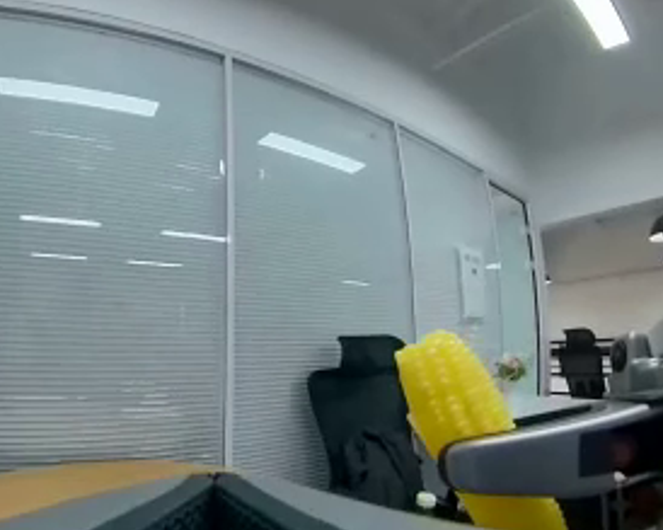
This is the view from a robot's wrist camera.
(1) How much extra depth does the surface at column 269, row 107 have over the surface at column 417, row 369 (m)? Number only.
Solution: 1.38
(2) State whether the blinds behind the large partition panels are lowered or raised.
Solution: Lowered
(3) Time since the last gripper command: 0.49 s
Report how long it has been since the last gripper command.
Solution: It has been 0.49 s since the last gripper command.
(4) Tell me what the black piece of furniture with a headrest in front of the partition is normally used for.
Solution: It is an office chair, normally used for sitting on while working at a desk.
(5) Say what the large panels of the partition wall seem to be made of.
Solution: The panels seem to be made of glass.
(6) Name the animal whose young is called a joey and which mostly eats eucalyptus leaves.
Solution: The koala
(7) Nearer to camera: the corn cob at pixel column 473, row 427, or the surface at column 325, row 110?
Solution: corn cob at pixel column 473, row 427
